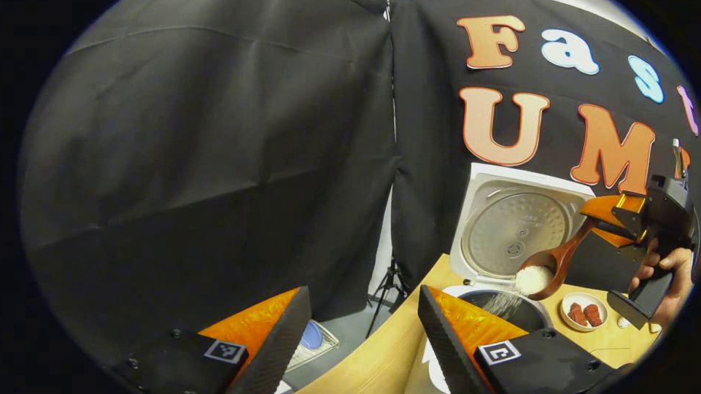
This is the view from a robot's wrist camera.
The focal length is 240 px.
In this image, the depth of point (435, 215) is roughly 103.4 centimeters.
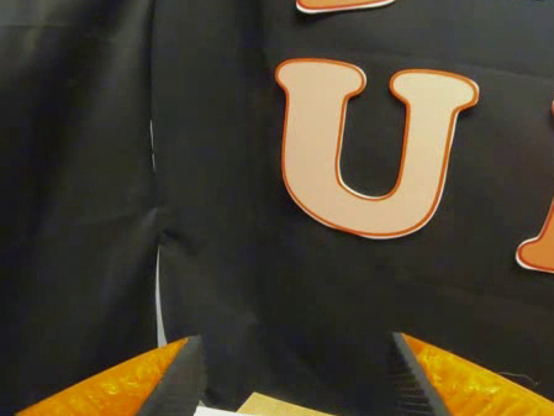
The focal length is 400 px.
In this image, the depth of point (470, 195) is roughly 54.2 centimeters.
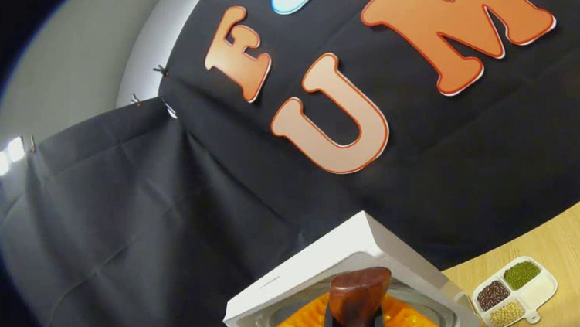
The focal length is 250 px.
In this image, the depth of point (360, 203) is roughly 66.4 centimeters.
